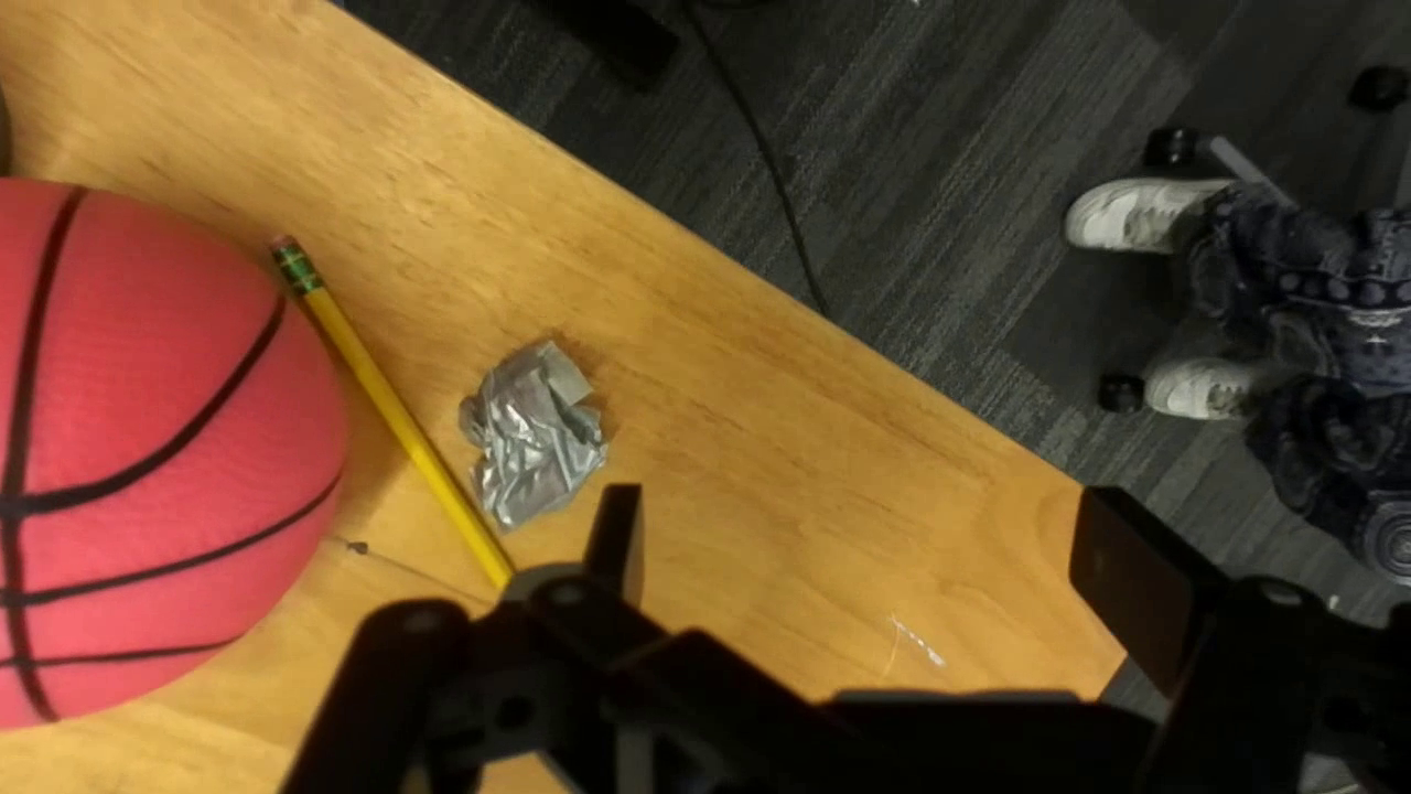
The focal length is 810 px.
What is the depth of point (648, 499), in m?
0.28
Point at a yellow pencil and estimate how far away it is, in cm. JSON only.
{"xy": [397, 412], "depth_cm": 25.2}
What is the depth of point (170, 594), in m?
0.16
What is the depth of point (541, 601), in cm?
11.3
